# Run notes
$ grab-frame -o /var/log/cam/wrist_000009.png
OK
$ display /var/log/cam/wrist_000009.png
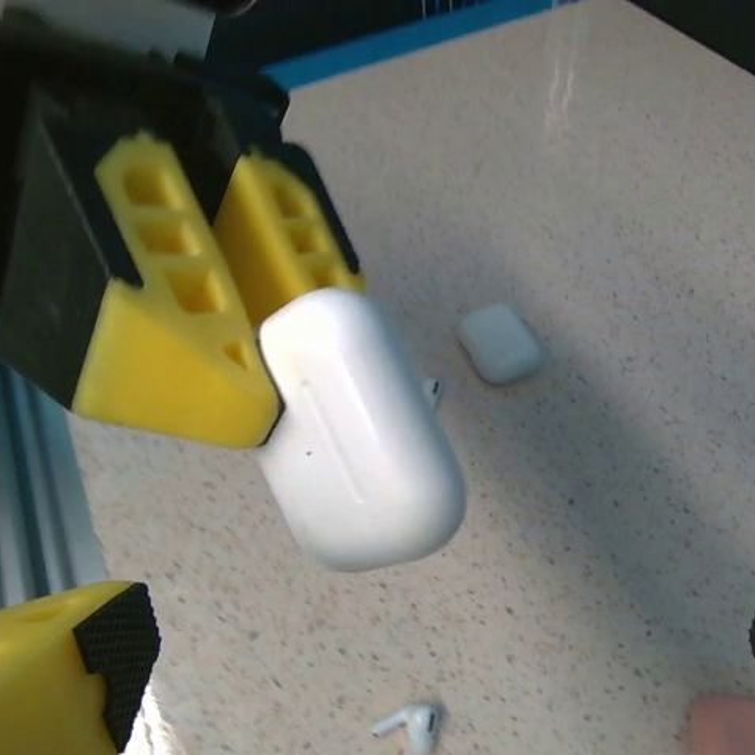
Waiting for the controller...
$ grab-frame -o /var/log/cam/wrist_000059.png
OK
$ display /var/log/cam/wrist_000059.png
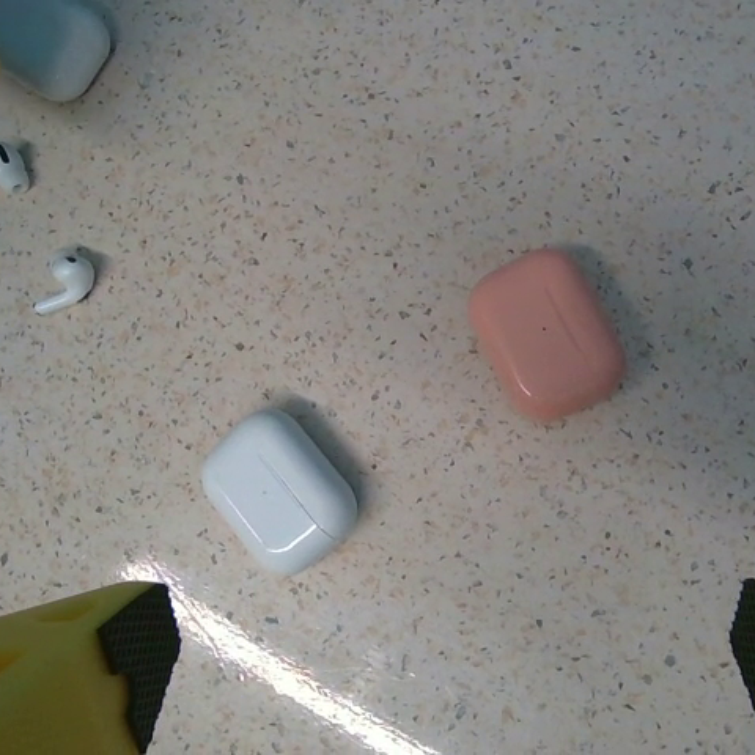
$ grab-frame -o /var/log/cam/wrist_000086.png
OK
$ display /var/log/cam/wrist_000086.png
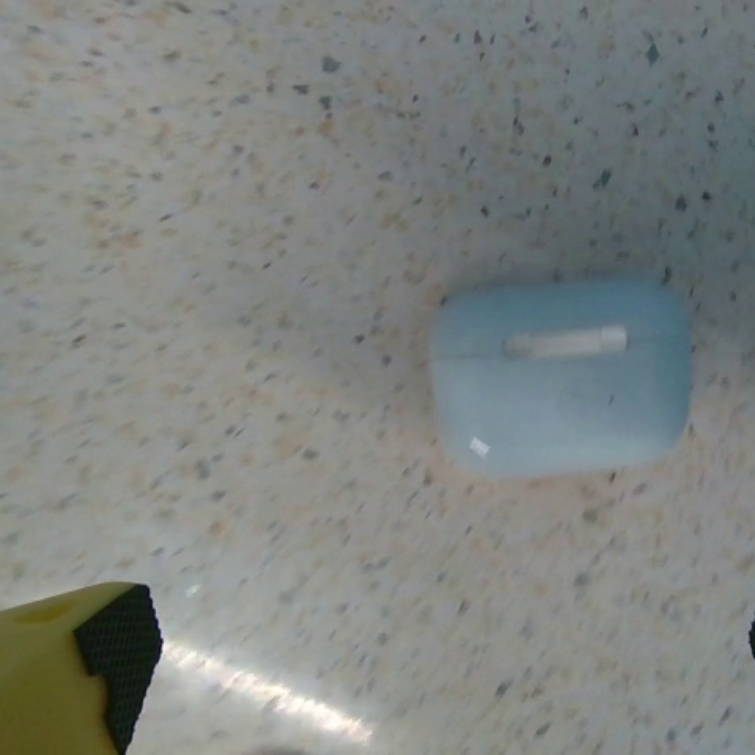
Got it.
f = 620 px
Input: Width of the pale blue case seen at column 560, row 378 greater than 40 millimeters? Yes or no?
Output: yes
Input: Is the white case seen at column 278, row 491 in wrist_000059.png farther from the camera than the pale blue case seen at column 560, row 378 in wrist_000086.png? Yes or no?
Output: yes
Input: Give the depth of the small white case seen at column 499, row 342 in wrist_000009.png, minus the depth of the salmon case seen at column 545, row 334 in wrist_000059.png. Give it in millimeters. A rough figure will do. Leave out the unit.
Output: 199
